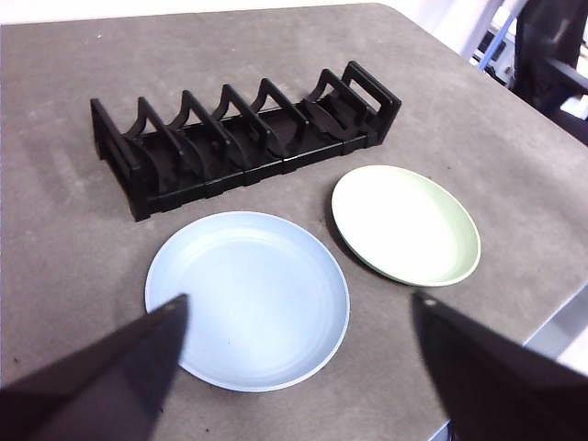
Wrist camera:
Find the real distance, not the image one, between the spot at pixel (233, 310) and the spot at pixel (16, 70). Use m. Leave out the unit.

0.462

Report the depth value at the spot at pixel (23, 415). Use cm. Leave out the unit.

6.4

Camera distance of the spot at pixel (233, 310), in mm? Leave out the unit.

418

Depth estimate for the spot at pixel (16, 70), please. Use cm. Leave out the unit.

57.0

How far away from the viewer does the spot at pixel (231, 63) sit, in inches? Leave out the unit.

28.2

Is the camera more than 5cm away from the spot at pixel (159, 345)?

Yes

